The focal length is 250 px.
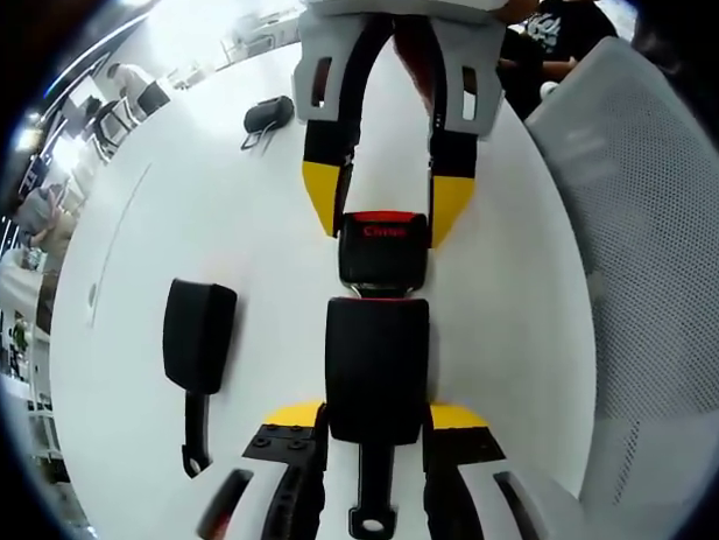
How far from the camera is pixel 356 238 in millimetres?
136

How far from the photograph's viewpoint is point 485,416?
0.361ft

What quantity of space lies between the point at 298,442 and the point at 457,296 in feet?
0.38

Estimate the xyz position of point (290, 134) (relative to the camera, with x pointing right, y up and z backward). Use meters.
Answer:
(-0.069, 0.133, -0.211)

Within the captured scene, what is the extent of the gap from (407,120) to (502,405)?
0.787ft

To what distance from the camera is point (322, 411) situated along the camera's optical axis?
9.1 cm

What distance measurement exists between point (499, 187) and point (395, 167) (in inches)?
3.25

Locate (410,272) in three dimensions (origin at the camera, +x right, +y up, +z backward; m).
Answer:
(0.027, -0.001, -0.128)

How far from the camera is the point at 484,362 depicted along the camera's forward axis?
12.2cm

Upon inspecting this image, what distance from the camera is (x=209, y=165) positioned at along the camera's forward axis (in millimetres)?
218

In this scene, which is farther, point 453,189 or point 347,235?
point 347,235

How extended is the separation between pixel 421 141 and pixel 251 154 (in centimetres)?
16.0

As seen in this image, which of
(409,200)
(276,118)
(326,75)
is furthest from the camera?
(276,118)

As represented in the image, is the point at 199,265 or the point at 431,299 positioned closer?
the point at 431,299

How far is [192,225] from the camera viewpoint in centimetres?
18.7

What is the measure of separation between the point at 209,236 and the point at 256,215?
0.05 m

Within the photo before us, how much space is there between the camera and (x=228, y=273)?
0.16m

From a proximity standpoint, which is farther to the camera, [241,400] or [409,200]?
[409,200]

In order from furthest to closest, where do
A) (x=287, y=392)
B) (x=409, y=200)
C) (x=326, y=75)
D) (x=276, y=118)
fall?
(x=276, y=118)
(x=409, y=200)
(x=287, y=392)
(x=326, y=75)

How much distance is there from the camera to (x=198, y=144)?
0.798ft

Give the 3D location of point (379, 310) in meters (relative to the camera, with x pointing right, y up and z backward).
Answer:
(0.009, -0.018, -0.107)

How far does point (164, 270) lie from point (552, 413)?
325 millimetres

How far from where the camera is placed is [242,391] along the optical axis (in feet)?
0.43
